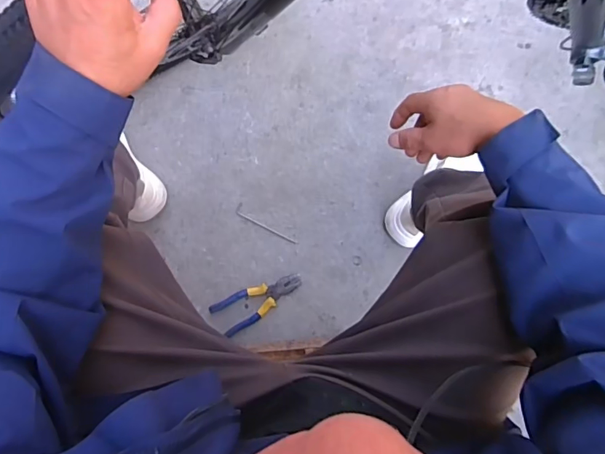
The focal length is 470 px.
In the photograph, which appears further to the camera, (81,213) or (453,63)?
(453,63)

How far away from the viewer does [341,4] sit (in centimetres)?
102.6

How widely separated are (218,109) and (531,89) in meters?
0.68

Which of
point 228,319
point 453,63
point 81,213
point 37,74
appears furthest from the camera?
point 453,63

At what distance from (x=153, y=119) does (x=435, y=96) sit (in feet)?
2.04

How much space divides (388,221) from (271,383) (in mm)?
524

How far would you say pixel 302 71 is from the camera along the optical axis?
100.7 cm

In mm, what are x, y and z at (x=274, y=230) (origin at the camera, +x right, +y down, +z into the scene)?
(-60, 7, 966)

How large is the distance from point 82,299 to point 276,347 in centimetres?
56.3

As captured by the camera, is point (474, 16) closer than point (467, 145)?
No

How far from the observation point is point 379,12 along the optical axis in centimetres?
103.7

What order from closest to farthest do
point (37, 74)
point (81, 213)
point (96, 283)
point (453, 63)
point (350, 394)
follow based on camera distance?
1. point (37, 74)
2. point (81, 213)
3. point (96, 283)
4. point (350, 394)
5. point (453, 63)

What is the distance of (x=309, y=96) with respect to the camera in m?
1.00

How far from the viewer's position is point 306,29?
101.1 cm

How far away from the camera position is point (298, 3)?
3.320 ft

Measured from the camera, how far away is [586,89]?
1.07 metres

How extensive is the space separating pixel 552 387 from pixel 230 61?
84.6 centimetres

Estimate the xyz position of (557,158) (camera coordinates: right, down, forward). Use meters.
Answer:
(0.232, -0.063, 0.450)

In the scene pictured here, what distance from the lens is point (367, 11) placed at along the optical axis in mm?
1034

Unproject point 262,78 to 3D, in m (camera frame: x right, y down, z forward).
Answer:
(-0.086, -0.318, 0.997)

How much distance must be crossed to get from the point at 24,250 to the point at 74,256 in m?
0.04

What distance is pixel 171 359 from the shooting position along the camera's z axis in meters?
0.50

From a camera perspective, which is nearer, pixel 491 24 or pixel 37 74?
pixel 37 74
